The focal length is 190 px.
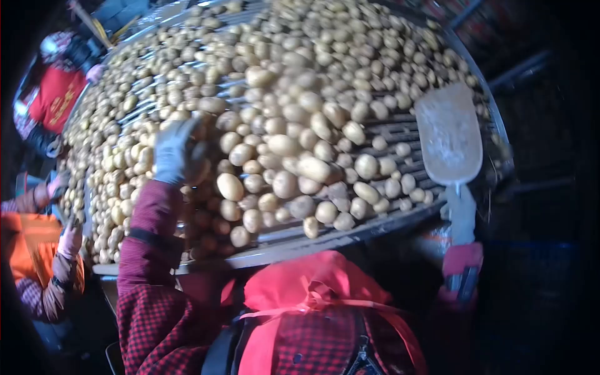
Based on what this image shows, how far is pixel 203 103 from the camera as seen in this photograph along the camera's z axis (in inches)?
16.20

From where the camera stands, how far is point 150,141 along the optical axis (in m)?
0.373

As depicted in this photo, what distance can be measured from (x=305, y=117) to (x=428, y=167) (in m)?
0.337

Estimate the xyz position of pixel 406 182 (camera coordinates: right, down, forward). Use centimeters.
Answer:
(29.4, -2.1, 45.0)

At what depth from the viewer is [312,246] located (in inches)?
15.20

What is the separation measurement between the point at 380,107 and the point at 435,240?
89.6 cm

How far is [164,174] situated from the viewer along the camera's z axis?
0.314 metres

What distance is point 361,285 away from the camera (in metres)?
0.234

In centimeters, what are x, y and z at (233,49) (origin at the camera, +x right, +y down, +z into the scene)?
(-17.5, -39.6, 41.5)

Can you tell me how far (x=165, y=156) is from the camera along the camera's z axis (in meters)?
0.311

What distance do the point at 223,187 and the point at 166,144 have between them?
15.5cm

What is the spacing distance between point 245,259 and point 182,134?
0.948 ft

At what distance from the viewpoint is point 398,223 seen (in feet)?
1.359

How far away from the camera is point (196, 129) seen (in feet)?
1.224

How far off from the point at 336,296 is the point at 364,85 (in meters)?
0.527

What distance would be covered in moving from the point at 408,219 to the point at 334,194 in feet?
0.692

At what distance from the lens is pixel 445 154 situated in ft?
1.234

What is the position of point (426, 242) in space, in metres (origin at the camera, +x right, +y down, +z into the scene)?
(0.781, 0.312, 0.923)
